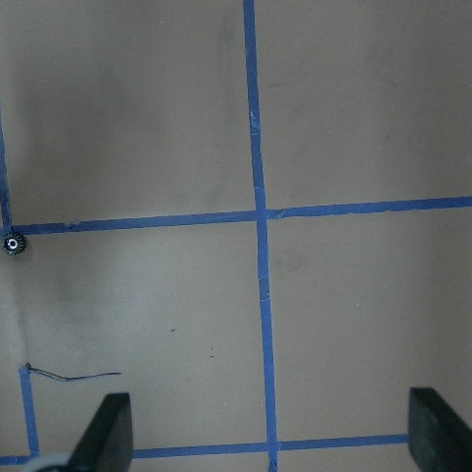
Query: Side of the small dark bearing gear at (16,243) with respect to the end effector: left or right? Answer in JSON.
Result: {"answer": "left"}
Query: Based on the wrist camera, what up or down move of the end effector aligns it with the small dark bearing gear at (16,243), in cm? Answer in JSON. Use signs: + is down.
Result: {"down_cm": -2.0}
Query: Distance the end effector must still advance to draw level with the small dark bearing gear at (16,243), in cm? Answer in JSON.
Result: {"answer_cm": 28.3}
